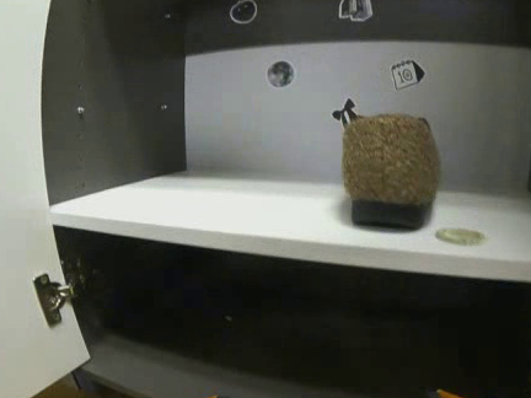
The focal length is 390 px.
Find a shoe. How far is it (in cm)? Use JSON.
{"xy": [391, 168], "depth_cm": 24.8}
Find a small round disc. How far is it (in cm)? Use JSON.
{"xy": [459, 236], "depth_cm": 26.0}
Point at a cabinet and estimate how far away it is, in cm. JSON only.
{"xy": [321, 226], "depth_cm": 28.3}
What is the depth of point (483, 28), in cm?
40.3
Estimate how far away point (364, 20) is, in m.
0.44
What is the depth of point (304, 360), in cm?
40.8
